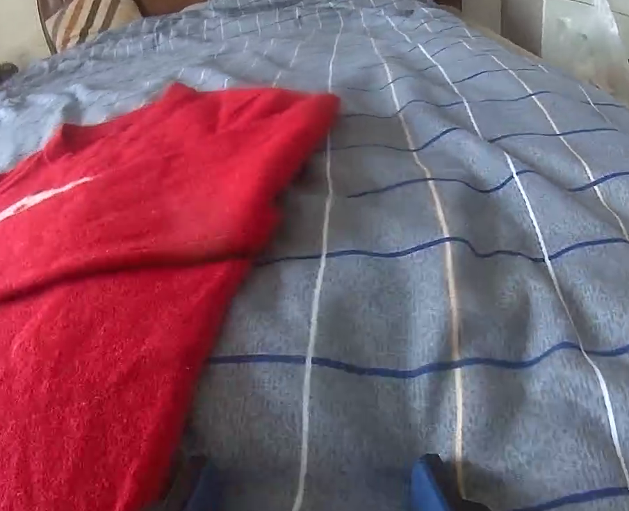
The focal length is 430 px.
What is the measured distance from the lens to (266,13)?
99.1 cm

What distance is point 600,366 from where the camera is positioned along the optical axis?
107 mm

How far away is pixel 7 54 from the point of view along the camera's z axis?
5.508 ft

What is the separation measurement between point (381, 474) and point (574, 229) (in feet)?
0.426

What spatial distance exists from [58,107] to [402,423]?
0.777 meters

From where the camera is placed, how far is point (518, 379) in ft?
0.360

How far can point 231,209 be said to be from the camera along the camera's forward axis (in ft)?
0.583

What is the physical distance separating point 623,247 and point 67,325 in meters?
0.221

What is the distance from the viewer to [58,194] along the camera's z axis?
24.7 centimetres

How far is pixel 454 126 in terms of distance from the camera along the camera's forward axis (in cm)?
23.6

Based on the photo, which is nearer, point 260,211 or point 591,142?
point 260,211

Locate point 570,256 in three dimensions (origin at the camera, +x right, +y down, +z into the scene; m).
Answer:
(0.099, -0.005, 0.147)

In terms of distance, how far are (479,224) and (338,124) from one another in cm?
13.3

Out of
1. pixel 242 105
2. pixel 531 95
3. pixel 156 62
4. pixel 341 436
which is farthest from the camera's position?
pixel 156 62

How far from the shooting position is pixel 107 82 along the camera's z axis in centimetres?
68.1

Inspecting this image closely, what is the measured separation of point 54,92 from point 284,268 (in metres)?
0.950

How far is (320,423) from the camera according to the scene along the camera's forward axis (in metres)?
0.106

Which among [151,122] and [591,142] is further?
[151,122]

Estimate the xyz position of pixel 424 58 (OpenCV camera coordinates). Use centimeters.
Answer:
(10.3, -19.5, 37.5)

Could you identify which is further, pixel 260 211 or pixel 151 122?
pixel 151 122

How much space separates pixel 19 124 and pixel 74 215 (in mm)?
646

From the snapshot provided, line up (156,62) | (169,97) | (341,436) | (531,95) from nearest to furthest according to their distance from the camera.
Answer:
(341,436) → (531,95) → (169,97) → (156,62)

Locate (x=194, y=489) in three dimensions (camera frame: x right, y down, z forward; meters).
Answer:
(-0.028, 0.052, 0.084)
